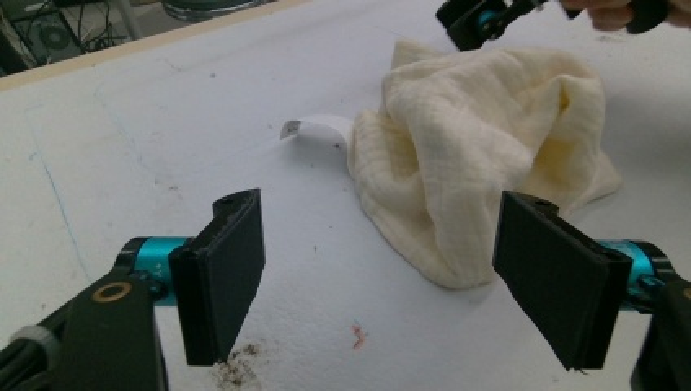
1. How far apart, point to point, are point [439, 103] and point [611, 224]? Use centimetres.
13.1 cm
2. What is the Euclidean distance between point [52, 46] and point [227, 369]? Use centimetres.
161.6 cm
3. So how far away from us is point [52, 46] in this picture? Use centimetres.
126.5 cm
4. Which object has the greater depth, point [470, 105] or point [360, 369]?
point [470, 105]
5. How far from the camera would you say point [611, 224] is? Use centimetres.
21.0 cm
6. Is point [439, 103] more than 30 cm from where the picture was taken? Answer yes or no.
no
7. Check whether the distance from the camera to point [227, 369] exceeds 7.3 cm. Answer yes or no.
yes
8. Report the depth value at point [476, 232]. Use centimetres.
17.0 cm
